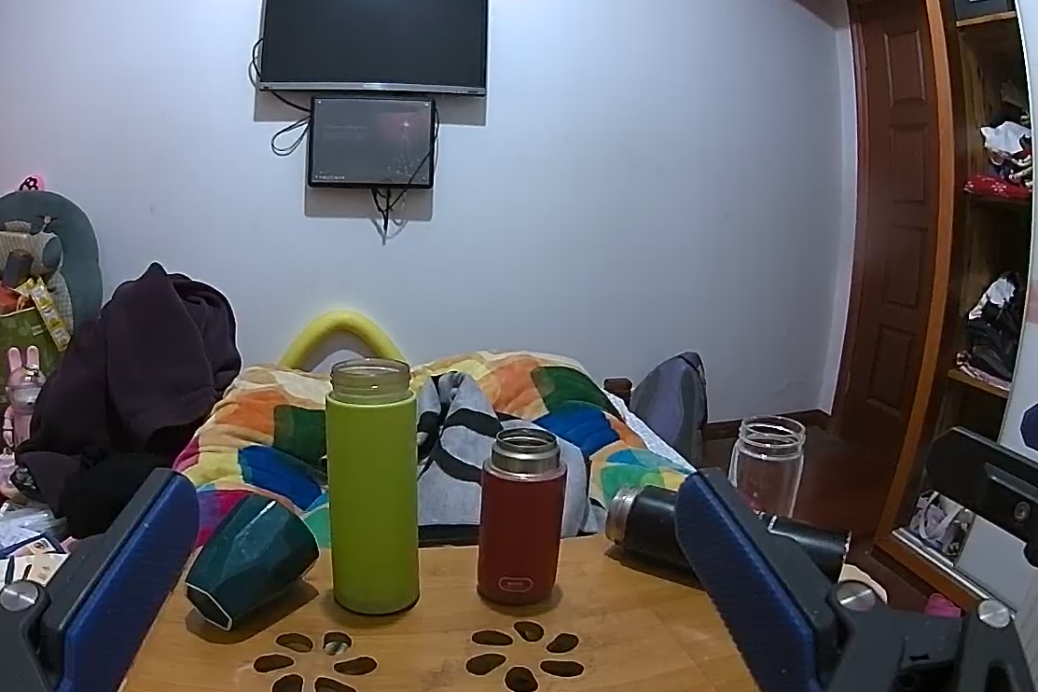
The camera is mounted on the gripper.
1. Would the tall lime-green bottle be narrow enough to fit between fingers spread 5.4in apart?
yep
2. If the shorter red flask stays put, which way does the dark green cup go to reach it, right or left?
right
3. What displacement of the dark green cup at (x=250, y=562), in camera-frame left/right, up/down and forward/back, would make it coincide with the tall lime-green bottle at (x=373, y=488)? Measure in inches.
right by 3.3, up by 2.1 and forward by 0.8
